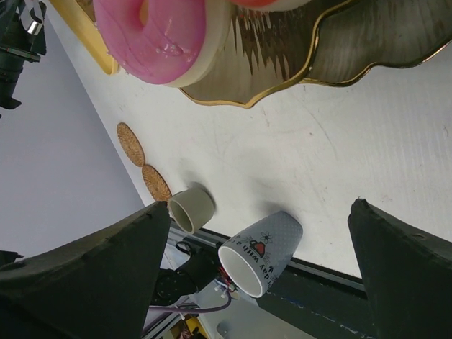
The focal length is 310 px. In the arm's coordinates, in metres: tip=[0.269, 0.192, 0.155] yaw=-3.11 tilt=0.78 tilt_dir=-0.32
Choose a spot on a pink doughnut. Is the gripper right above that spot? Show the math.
Pink doughnut: at (156, 47)
Where the gripper would land: (388, 109)
Offset right in the picture: about -0.038 m
Offset up in the picture: about 0.070 m
Picture right, in the arm's axes = (cos(yaw), sin(yaw)) = (cos(-3.11), sin(-3.11)) = (-1.000, -0.032)
Picture up, in the arm's axes = (-sin(yaw), cos(yaw)) = (0.032, -1.000)
Move = offset right * picture right + offset up * picture up = -0.038 * (-1.000, -0.032) + 0.070 * (0.032, -1.000) = (0.040, -0.069) m
Target = tip + move = (0.269, 0.192) + (0.040, -0.069) = (0.309, 0.123) m
Distance to move = sqrt(0.040^2 + (-0.069)^2) = 0.080 m
Lined up (within 0.02 m)? 0.080 >= 0.02, so no
